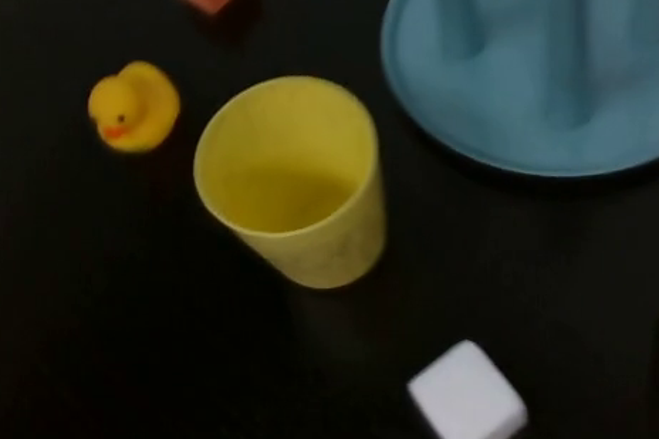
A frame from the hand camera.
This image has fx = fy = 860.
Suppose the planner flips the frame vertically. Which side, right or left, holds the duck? left
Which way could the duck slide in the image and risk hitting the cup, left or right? right
